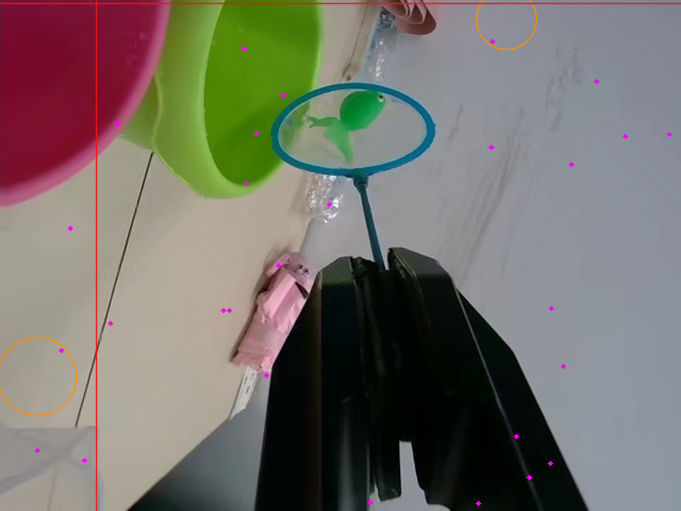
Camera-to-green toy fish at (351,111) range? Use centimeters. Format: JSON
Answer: {"answer_cm": 19.8}
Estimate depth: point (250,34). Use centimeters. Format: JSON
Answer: {"answer_cm": 22.1}
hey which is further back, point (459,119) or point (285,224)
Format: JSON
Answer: {"answer": "point (459,119)"}
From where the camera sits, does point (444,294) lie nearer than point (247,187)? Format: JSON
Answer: {"answer": true}
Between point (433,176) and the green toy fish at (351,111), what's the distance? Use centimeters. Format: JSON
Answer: {"answer_cm": 51.1}
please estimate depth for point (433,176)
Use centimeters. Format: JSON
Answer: {"answer_cm": 68.4}
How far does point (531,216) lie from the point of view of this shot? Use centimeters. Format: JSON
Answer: {"answer_cm": 64.5}
